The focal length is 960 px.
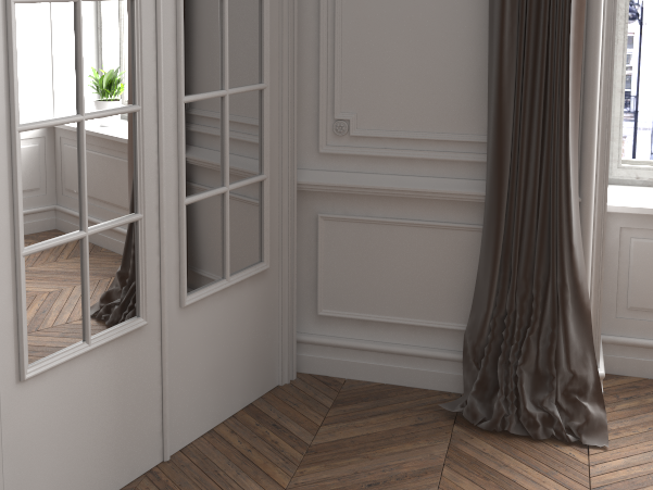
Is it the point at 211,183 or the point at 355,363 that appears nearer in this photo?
the point at 211,183

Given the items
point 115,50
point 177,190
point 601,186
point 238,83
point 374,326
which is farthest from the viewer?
point 374,326

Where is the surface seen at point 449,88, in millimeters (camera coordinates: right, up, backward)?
(451, 573, -3528)

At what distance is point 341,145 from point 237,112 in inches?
21.2

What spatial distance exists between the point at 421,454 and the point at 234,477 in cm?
63

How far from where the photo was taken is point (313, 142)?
3704 millimetres

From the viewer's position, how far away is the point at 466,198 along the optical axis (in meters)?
3.59

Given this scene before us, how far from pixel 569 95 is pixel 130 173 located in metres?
1.52

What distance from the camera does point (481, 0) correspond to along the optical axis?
3.41 m

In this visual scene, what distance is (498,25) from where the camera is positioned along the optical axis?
3.31m

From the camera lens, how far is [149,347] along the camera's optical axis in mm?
3058

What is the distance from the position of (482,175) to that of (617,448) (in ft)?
3.32

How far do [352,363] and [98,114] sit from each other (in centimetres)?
164

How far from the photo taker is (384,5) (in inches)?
138

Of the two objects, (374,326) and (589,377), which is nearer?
(589,377)

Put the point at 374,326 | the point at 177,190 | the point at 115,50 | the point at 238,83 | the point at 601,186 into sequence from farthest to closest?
the point at 374,326
the point at 601,186
the point at 238,83
the point at 177,190
the point at 115,50

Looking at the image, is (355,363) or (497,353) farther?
(355,363)

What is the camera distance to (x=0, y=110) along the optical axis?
2.36 m

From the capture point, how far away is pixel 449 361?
3776mm

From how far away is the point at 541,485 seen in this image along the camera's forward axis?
317 cm

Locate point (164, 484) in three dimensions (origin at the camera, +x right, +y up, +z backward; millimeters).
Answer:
(-507, -736, -3086)

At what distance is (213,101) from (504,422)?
1.49 metres

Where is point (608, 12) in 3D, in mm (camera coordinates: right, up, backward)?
(970, 798, -3315)
